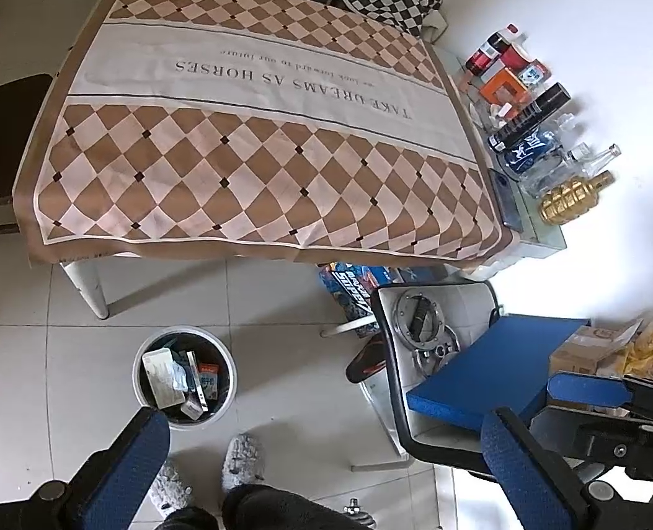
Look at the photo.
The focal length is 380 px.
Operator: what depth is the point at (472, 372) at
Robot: Approx. 79 centimetres
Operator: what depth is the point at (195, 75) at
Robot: Approx. 55 centimetres
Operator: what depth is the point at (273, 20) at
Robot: Approx. 71 centimetres
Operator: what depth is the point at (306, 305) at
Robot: Approx. 128 centimetres
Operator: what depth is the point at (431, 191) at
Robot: Approx. 67 centimetres
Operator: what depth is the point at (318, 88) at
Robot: Approx. 65 centimetres
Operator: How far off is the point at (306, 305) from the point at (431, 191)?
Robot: Approx. 71 centimetres
